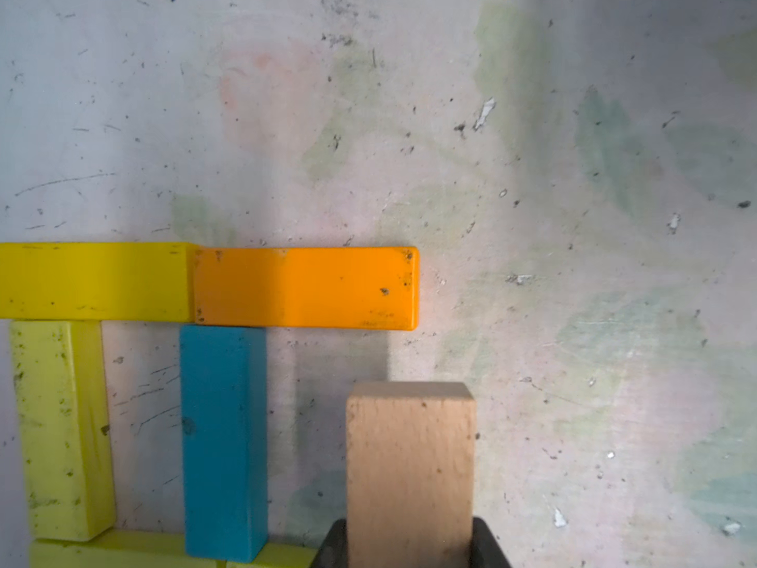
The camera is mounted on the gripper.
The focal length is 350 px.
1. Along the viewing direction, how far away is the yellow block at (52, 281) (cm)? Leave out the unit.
13.9
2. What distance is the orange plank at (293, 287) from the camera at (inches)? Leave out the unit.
5.1
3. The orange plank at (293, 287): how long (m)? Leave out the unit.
0.085
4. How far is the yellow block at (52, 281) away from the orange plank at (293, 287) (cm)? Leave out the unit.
10.0
